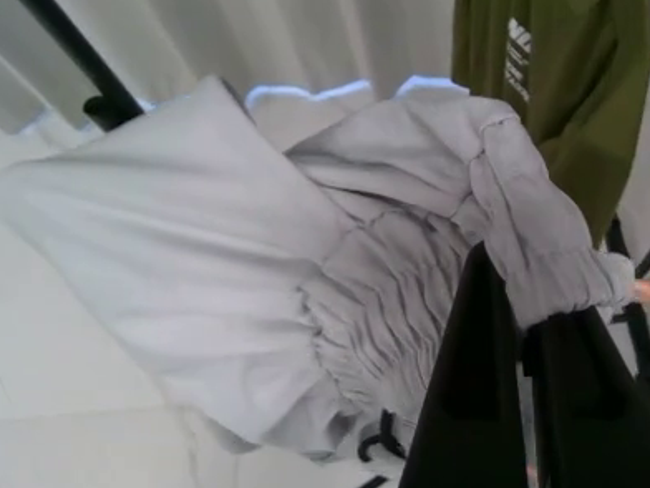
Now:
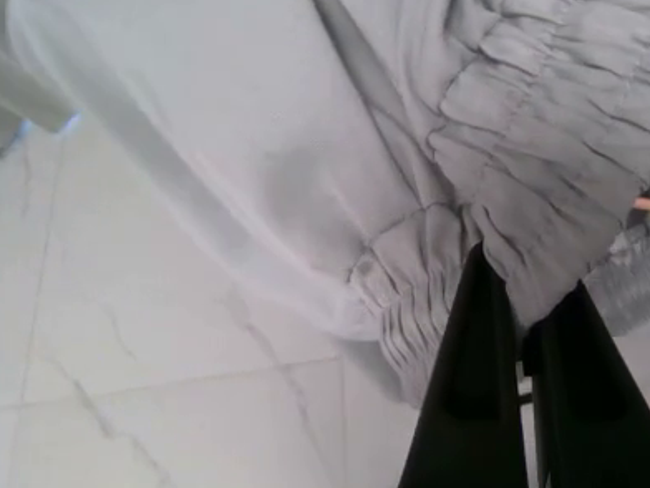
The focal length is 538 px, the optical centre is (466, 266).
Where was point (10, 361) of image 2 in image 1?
out of view
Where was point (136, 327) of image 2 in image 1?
[12, 351]
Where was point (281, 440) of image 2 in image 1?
[162, 486]
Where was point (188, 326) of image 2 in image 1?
[74, 354]
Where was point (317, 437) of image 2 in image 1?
[203, 485]
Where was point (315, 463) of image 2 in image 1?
out of view
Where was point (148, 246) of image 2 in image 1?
[40, 264]
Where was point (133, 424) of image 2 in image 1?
out of view
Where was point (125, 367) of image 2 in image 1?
out of view
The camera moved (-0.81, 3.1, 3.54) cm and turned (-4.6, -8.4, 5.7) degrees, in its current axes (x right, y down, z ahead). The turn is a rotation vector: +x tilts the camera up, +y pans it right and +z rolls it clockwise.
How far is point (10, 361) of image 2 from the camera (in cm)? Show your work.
Match in image 1: out of view, so can't triangulate
Depth by eye ≈ 133.7 cm
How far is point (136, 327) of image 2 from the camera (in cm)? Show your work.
Match in image 1: (12, 351)
Lens distortion: too large to triangulate
Depth by eye ≈ 131.3 cm
